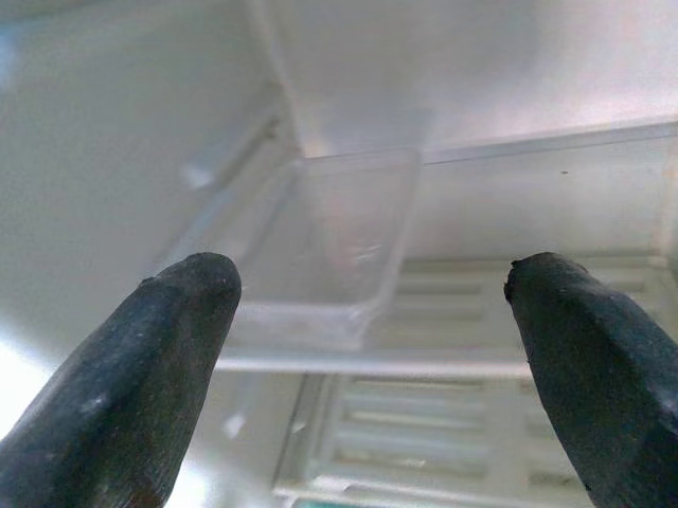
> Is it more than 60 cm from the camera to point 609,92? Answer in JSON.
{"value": false}
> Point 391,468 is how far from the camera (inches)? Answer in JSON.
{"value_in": 12.6}
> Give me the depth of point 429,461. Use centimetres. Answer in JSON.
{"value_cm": 31.6}
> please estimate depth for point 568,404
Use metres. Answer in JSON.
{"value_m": 0.076}
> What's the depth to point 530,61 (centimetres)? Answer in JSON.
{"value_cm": 31.6}
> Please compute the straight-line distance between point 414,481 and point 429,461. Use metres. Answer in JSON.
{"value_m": 0.017}
